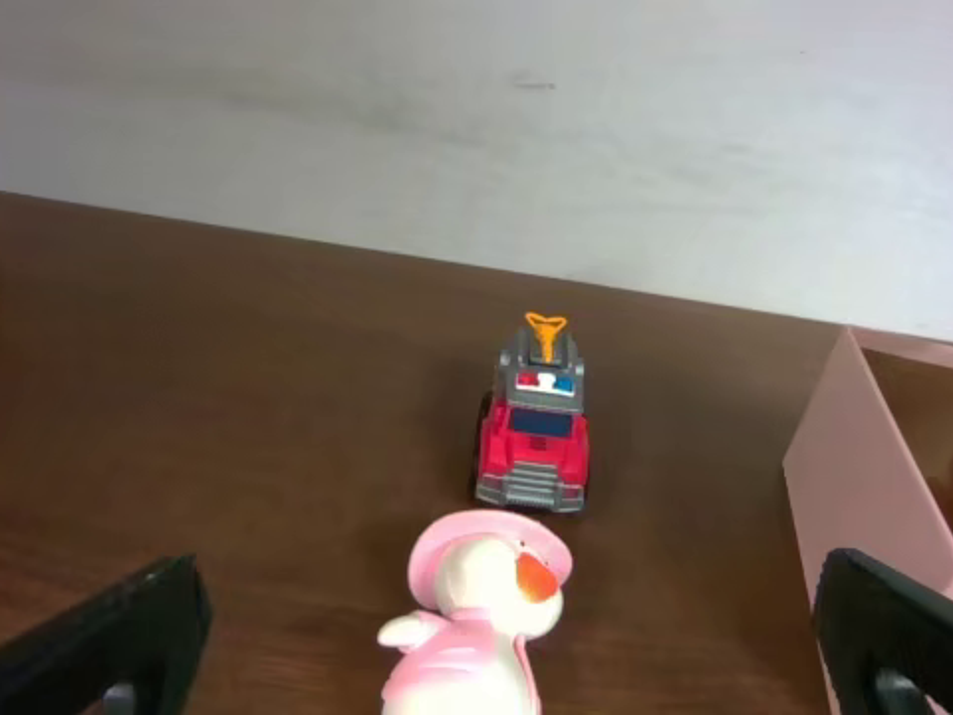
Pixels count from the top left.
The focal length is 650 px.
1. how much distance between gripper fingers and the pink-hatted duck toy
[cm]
15.0 centimeters.
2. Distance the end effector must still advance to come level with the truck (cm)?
19.1 centimeters.
